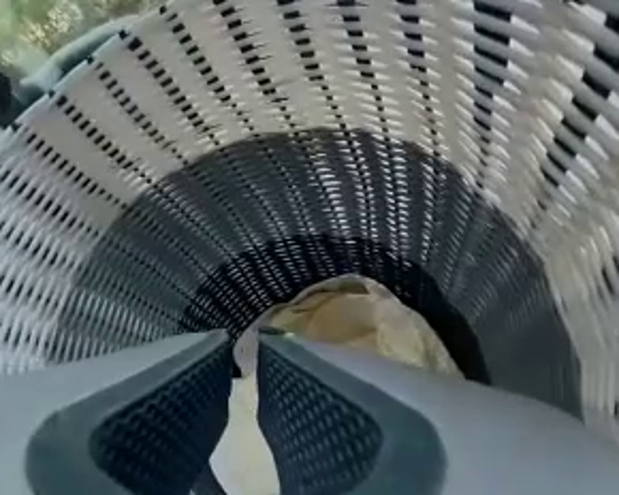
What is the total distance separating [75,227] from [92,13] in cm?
89.3

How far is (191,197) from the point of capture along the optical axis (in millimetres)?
308

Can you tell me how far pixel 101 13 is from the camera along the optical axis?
66.6 centimetres

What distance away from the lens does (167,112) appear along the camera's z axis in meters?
0.228

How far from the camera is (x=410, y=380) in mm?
86

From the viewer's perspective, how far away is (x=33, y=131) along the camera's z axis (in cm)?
18.8

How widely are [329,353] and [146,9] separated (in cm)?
105.8

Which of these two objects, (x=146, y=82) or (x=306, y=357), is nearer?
(x=306, y=357)

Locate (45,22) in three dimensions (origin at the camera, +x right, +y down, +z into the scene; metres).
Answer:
(-0.805, -0.673, 0.618)

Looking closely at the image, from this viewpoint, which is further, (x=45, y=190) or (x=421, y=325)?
(x=421, y=325)

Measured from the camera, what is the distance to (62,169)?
0.225m

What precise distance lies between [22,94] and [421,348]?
1.390 meters

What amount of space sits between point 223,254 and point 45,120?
0.238 meters

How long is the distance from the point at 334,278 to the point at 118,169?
267 mm

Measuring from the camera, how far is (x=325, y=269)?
1.271ft

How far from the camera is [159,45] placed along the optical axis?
177 millimetres

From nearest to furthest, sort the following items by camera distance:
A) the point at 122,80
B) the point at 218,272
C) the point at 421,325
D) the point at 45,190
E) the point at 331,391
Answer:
the point at 331,391 → the point at 122,80 → the point at 45,190 → the point at 421,325 → the point at 218,272

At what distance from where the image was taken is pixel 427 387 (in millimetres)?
83

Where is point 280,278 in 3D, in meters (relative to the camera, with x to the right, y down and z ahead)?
(-0.034, 0.038, 0.400)

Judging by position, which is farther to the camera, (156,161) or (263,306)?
(263,306)

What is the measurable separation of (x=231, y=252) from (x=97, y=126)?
0.205m

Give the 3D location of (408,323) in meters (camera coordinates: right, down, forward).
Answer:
(0.101, 0.078, 0.339)

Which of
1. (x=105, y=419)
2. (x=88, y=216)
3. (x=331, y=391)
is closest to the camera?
(x=105, y=419)
